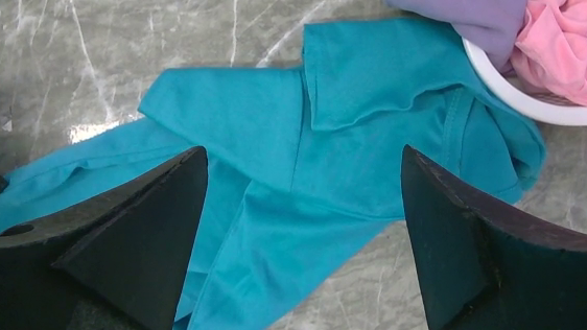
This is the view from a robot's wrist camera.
Distance of the white basket at (550, 109) from the lens? Tell me briefly. -> The camera is separated from the white basket at (550, 109) by 0.26 m.
Should the hand be moved left or right to match up with the white basket at (550, 109)? Tell me briefly. -> Measured against the claw, the white basket at (550, 109) lies right.
Please estimate how far the teal cloth at (304, 142) lies ahead of the gripper tips along its pointing axis. Tell me briefly. -> The approach depth from the fingertips to the teal cloth at (304, 142) is about 0.10 m.
